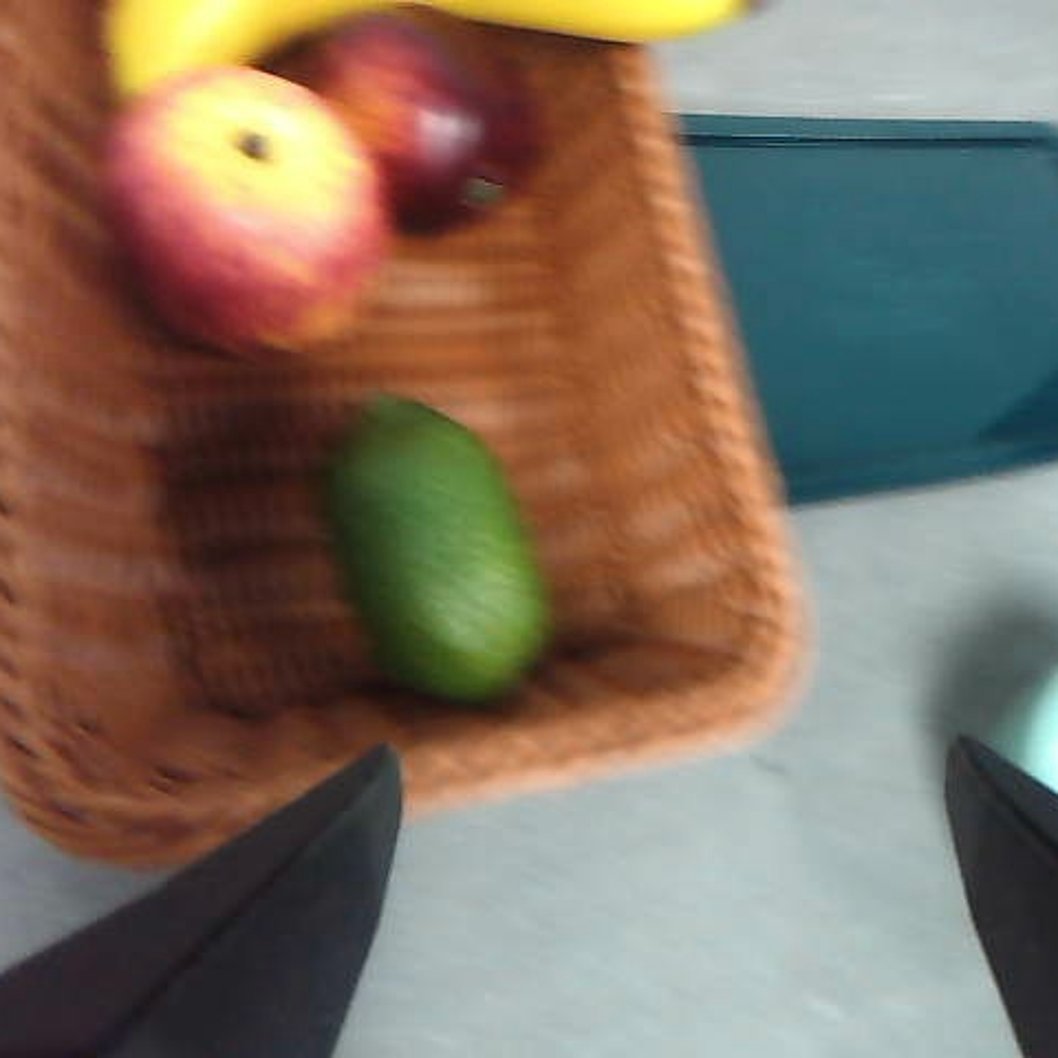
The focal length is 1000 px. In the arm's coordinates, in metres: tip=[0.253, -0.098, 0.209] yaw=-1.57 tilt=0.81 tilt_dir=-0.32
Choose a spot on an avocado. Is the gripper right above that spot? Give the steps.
Avocado: pixel (435, 549)
Where the gripper would land: (474, 876)
Offset right in the picture ≈ -0.024 m
Offset up in the picture ≈ 0.074 m
Picture right, in the arm's axes = (cos(yaw), sin(yaw)) = (cos(-1.57), sin(-1.57)) = (0.001, -1.000)
Picture up, in the arm's axes = (-sin(yaw), cos(yaw)) = (1.000, 0.001)
Move = offset right × picture right + offset up × picture up = -0.024 × (0.001, -1.000) + 0.074 × (1.000, 0.001) = (0.074, 0.024) m
Goal = tip + move = (0.253, -0.098) + (0.074, 0.024) = (0.327, -0.074) m
Length of the move = √(0.074² + 0.024²) = 0.078 m
Lined up (within 0.02 m)? 0.078 ≥ 0.02, so no
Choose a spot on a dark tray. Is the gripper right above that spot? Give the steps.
Dark tray: pixel (915, 289)
Where the gripper would land: (474, 876)
Offset right in the picture ≈ 0.164 m
Offset up in the picture ≈ 0.236 m
Picture right, in the arm's axes = (cos(yaw), sin(yaw)) = (cos(-1.57), sin(-1.57)) = (0.001, -1.000)
Picture up, in the arm's axes = (-sin(yaw), cos(yaw)) = (1.000, 0.001)
Move = offset right × picture right + offset up × picture up = 0.164 × (0.001, -1.000) + 0.236 × (1.000, 0.001) = (0.236, -0.164) m
Goal = tip + move = (0.253, -0.098) + (0.236, -0.164) = (0.489, -0.262) m
Length of the move = √(0.236² + (-0.164)²) = 0.287 m
Lined up (within 0.02 m)? 0.287 ≥ 0.02, so no
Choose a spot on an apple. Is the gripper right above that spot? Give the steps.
Apple: pixel (245, 203)
Where the gripper would land: (474, 876)
Offset right in the picture ≈ -0.079 m
Offset up in the picture ≈ 0.150 m
Picture right, in the arm's axes = (cos(yaw), sin(yaw)) = (cos(-1.57), sin(-1.57)) = (0.001, -1.000)
Picture up, in the arm's axes = (-sin(yaw), cos(yaw)) = (1.000, 0.001)
Move = offset right × picture right + offset up × picture up = -0.079 × (0.001, -1.000) + 0.150 × (1.000, 0.001) = (0.150, 0.079) m
Goal = tip + move = (0.253, -0.098) + (0.150, 0.079) = (0.403, -0.019) m
Length of the move = √(0.150² + 0.079²) = 0.170 m
Lined up (within 0.02 m)? 0.170 ≥ 0.02, so no
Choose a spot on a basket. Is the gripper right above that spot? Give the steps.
Basket: pixel (706, 422)
Where the gripper would land: (474, 876)
Offset right in the picture ≈ 0.051 m
Offset up in the picture ≈ 0.125 m
Picture right, in the arm's axes = (cos(yaw), sin(yaw)) = (cos(-1.57), sin(-1.57)) = (0.001, -1.000)
Picture up, in the arm's axes = (-sin(yaw), cos(yaw)) = (1.000, 0.001)
Move = offset right × picture right + offset up × picture up = 0.051 × (0.001, -1.000) + 0.125 × (1.000, 0.001) = (0.125, -0.051) m
Goal = tip + move = (0.253, -0.098) + (0.125, -0.051) = (0.378, -0.149) m
Length of the move = √(0.125² + (-0.051)²) = 0.135 m
Lined up (within 0.02 m)? 0.135 ≥ 0.02, so no
